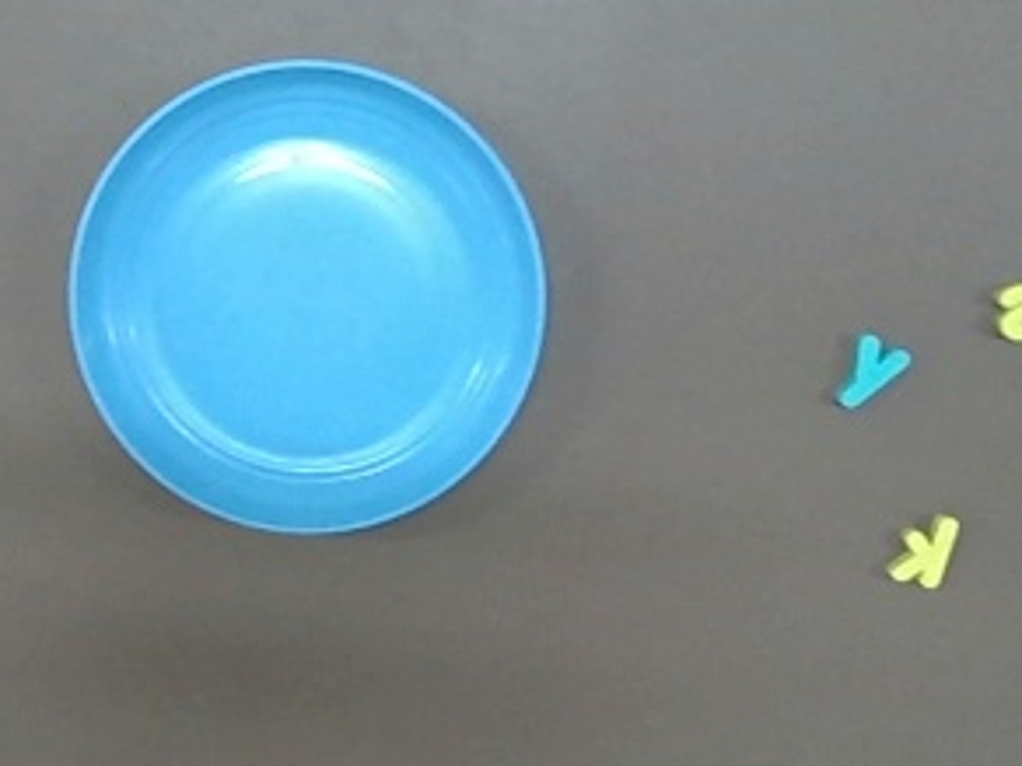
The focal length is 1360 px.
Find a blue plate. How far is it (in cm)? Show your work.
Pixel: (313, 295)
Edge pixels: (68, 299), (547, 299)
Size in the image = 547 − 68 = 479 px
Physical size ≈ 19.9 cm
Distance = focal length × physical size ÷ size in the image = 1360 × 19.9 ÷ 479 = 56.5 cm
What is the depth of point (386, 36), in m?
0.567
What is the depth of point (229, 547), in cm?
60.7
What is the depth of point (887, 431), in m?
0.596
